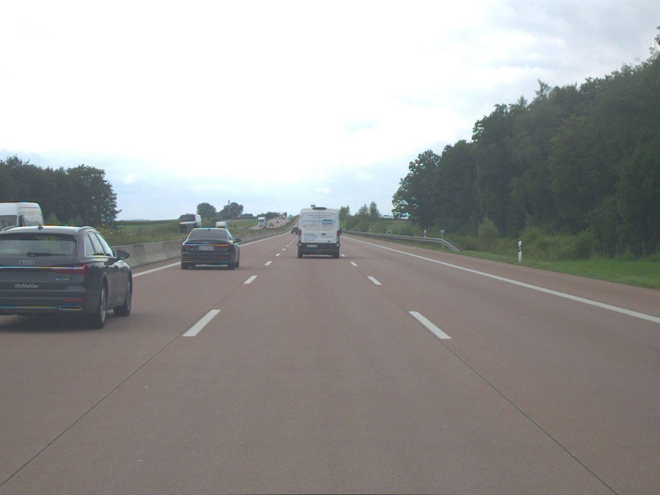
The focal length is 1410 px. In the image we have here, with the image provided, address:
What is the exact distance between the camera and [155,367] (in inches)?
595

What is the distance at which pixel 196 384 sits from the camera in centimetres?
1366

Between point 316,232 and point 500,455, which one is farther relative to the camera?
point 316,232

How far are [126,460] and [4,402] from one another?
322 centimetres

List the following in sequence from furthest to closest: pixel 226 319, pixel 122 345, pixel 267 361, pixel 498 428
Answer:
pixel 226 319 → pixel 122 345 → pixel 267 361 → pixel 498 428

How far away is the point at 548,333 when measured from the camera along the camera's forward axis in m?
20.3

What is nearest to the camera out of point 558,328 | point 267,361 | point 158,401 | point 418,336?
point 158,401

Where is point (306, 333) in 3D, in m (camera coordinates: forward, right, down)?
(19.88, -0.33, 1.20)

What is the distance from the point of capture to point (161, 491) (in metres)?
8.14

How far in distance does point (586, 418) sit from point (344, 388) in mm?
2702

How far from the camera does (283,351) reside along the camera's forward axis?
17.2 m

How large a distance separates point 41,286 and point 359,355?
396cm

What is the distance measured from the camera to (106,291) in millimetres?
19357

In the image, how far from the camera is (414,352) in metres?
17.1

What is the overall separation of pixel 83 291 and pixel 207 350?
182 centimetres

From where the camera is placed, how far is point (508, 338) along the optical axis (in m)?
19.5

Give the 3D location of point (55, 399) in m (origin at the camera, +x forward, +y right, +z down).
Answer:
(12.38, -2.41, 1.32)

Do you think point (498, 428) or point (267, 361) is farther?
point (267, 361)

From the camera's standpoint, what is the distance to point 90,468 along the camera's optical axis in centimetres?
889

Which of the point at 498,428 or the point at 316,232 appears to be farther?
the point at 316,232

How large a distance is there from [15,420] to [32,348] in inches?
253

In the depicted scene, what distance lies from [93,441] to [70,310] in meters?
7.48

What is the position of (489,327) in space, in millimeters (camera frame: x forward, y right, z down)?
(21539, 2422, 1214)
